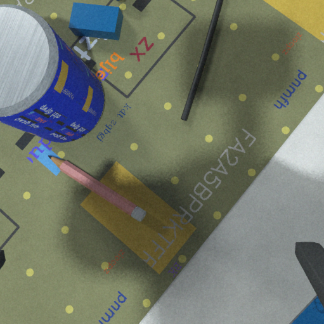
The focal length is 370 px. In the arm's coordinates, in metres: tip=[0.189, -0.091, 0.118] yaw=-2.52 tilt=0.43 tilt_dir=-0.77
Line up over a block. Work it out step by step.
Block: at (96, 21)
Where the gripper would land: (189, 219)
Error right in the picture ≈ -0.077 m
Error up in the picture ≈ 0.176 m
Picture right, in the arm's axes = (cos(yaw), sin(yaw)) = (cos(-2.52), sin(-2.52)) = (-0.813, -0.582)
Picture up, in the arm's axes = (-sin(yaw), cos(yaw)) = (0.582, -0.813)
Move = error right × picture right + error up × picture up = -0.077 × (-0.813, -0.582) + 0.176 × (0.582, -0.813) = (0.165, -0.098) m
New position = tip + move = (0.189, -0.091) + (0.165, -0.098) = (0.354, -0.189) m
Distance to move = √(0.165² + (-0.098)²) = 0.192 m
Lined up already (within 0.02 m)? 0.192 ≥ 0.02, so no
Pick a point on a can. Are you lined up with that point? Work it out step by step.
Can: at (25, 75)
Where the gripper would land: (189, 219)
Error right in the picture ≈ -0.091 m
Error up in the picture ≈ 0.094 m
Picture right, in the arm's axes = (cos(yaw), sin(yaw)) = (cos(-2.52), sin(-2.52)) = (-0.813, -0.582)
Picture up, in the arm's axes = (-sin(yaw), cos(yaw)) = (0.582, -0.813)
Move = error right × picture right + error up × picture up = -0.091 × (-0.813, -0.582) + 0.094 × (0.582, -0.813) = (0.129, -0.023) m
New position = tip + move = (0.189, -0.091) + (0.129, -0.023) = (0.318, -0.114) m
Distance to move = √(0.129² + (-0.023)²) = 0.131 m
Lined up (within 0.02 m)? 0.131 ≥ 0.02, so no
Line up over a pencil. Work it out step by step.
Pencil: at (99, 189)
Where the gripper would land: (189, 219)
Error right in the picture ≈ -0.075 m
Error up in the picture ≈ 0.028 m
Picture right, in the arm's axes = (cos(yaw), sin(yaw)) = (cos(-2.52), sin(-2.52)) = (-0.813, -0.582)
Picture up, in the arm's axes = (-sin(yaw), cos(yaw)) = (0.582, -0.813)
Move = error right × picture right + error up × picture up = -0.075 × (-0.813, -0.582) + 0.028 × (0.582, -0.813) = (0.077, 0.021) m
New position = tip + move = (0.189, -0.091) + (0.077, 0.021) = (0.266, -0.070) m
Distance to move = √(0.077² + 0.021²) = 0.080 m
Lined up already (within 0.02 m)? 0.080 ≥ 0.02, so no
